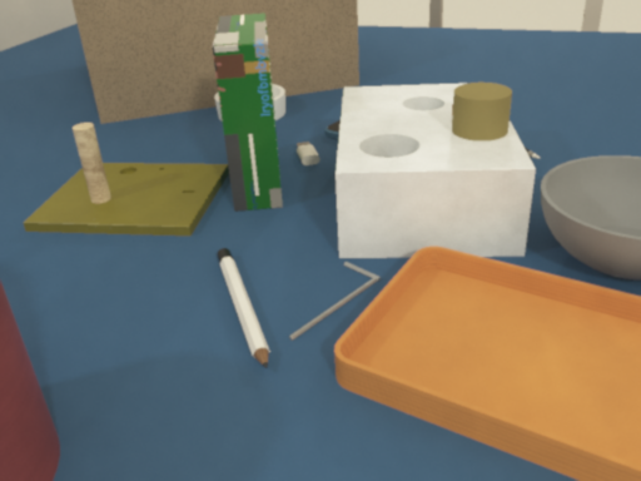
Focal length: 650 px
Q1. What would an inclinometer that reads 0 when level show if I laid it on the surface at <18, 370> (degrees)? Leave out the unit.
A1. 90

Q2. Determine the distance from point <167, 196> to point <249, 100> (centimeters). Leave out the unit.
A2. 11.1

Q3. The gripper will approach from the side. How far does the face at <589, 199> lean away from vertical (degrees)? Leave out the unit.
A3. 35

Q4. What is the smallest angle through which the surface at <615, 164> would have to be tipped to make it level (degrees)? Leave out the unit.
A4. 82

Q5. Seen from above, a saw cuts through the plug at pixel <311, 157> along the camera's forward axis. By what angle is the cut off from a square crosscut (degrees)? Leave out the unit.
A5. 78

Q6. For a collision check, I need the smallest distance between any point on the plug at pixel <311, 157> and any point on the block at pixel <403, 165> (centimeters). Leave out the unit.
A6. 2.3

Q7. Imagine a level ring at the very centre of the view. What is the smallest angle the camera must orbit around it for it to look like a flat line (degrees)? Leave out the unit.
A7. 31

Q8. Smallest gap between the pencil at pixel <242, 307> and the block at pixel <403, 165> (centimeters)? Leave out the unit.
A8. 6.9

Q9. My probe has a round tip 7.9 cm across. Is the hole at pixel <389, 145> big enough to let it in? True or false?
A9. false

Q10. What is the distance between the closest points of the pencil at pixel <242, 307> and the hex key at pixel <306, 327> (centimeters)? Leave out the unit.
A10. 1.4

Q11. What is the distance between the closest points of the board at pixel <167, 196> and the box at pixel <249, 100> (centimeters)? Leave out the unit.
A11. 0.6

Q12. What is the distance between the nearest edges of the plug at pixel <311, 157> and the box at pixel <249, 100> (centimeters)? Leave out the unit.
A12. 1.7

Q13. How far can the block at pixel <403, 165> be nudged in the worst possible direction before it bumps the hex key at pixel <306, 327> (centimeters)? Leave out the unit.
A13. 0.8

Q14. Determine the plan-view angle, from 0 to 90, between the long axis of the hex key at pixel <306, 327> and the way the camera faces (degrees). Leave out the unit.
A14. 45

